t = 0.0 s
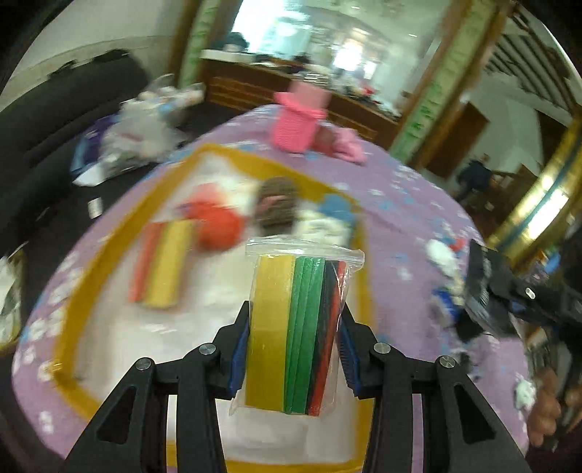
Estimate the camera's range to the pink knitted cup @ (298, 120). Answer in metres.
0.377 metres.

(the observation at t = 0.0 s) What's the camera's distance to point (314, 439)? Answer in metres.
0.123 metres.

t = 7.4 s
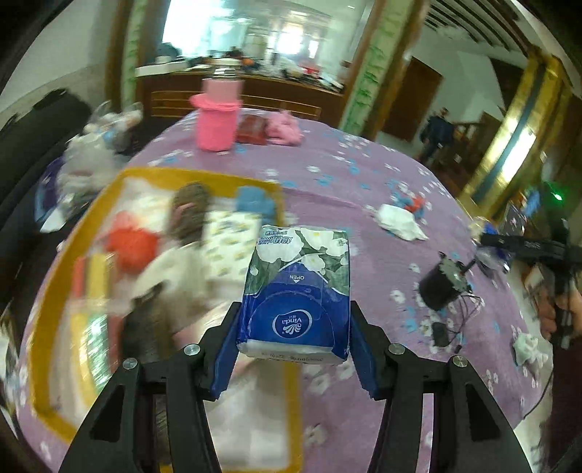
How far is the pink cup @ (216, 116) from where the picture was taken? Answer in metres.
0.347 metres.

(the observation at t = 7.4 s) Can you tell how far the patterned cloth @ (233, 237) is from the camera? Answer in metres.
0.223 metres.

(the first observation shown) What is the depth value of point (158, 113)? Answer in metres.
0.707 metres.

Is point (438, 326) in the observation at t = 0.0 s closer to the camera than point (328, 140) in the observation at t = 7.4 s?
Yes.

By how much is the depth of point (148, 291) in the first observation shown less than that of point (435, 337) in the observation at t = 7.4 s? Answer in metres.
0.098 metres.

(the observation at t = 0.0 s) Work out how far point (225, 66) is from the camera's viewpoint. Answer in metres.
0.902 metres.

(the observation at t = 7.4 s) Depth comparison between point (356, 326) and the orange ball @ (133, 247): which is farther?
The orange ball @ (133, 247).

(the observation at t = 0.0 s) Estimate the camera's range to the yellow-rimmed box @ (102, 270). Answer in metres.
0.128 metres.

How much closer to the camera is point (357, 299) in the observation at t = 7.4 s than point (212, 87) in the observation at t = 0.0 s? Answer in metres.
0.747 metres.

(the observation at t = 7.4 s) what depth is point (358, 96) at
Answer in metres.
1.098 metres.

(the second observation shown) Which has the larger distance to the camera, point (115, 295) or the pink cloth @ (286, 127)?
The pink cloth @ (286, 127).

